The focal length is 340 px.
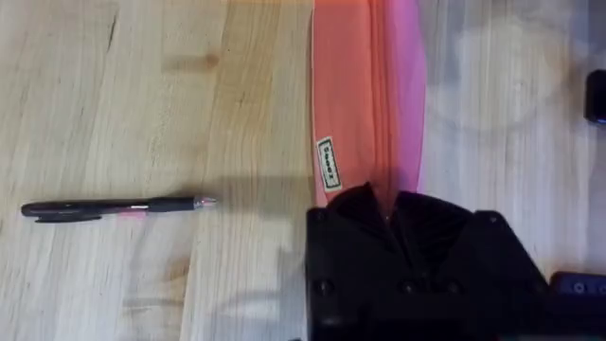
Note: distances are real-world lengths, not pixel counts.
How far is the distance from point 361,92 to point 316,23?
0.071 meters

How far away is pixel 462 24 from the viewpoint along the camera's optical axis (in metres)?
0.306

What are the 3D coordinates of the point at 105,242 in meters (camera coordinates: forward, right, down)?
(0.266, -0.150, 0.053)

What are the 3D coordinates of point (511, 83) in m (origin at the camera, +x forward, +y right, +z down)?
(0.300, 0.184, -0.079)

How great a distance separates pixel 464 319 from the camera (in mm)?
101

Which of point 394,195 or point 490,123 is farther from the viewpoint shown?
point 490,123

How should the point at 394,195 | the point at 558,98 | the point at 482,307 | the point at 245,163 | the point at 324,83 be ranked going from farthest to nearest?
the point at 558,98
the point at 245,163
the point at 324,83
the point at 394,195
the point at 482,307

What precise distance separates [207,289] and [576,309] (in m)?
0.227

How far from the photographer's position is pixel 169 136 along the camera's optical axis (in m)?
0.279

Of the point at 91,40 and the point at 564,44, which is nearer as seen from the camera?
the point at 91,40

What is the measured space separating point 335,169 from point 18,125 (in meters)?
0.257

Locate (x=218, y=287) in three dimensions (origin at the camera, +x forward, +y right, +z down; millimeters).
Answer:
(265, -63, 87)

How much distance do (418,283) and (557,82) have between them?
280 millimetres

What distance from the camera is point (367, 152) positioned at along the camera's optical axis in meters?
0.189

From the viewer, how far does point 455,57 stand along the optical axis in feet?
0.988

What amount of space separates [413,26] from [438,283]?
14.8 centimetres

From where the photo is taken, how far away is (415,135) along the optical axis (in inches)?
7.80

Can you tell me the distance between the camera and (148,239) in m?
0.267

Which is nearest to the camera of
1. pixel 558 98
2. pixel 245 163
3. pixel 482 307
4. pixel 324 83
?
pixel 482 307

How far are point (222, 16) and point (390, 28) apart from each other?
0.544ft

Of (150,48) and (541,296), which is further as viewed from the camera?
(150,48)

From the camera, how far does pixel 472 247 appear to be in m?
0.142

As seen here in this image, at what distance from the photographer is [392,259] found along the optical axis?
137 mm
